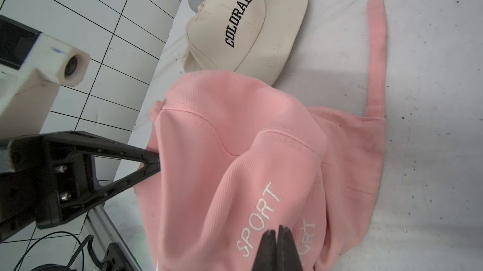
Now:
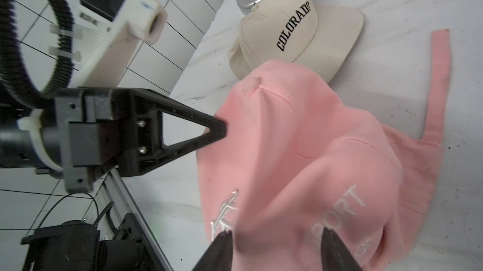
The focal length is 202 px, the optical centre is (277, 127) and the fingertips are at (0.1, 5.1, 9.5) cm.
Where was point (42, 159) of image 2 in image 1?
out of view
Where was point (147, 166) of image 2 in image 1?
[72, 213]
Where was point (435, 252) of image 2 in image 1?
[400, 232]
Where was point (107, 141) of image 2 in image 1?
[13, 194]
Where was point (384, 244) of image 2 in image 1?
[331, 235]
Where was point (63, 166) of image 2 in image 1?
out of view
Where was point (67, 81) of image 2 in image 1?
out of view
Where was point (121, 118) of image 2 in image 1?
[30, 167]
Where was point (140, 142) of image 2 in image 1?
[61, 189]
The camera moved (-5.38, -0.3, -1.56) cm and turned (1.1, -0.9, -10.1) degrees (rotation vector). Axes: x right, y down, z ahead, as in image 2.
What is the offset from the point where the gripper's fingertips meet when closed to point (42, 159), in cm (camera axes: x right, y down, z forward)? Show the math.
In image 1: out of view, so can't triangulate
Estimated depth ~ 14.2 cm
Right of the camera ~ -16.6 cm
Down from the camera ~ 2.1 cm
From the fingertips = (right, down, depth) - fingertips = (-16.6, 2.1, 14.2) - (0.1, 5.1, 9.5) = (-16.7, -3.0, 4.7) cm
If I closed now, would that point be between the fingertips? no
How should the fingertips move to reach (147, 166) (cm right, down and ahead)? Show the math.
In image 1: (72, 213)
Lens distortion: small
Without the rotation = (72, 213) rotated by (-1.1, 0.9, 10.1) degrees = (65, 179)
Shift in x = 65 - 147 = -82 px
Pixels from centre = 65 - 277 = -212 px
Depth = (focal length * move right - pixels from centre * move ahead) / shift = (202 * (-5.38) - (-212) * (-1.56)) / (-82) = (-1086.76 - 330.72) / (-82) = -1417.48 / (-82) = 17.3 cm
Right of the camera ~ -11.2 cm
Down from the camera ~ 3.2 cm
From the fingertips = (right, down, depth) - fingertips = (-11.2, 3.2, 17.3) - (0.1, 5.1, 9.5) = (-11.3, -1.9, 7.8) cm
If I closed now, would that point be between the fingertips? no
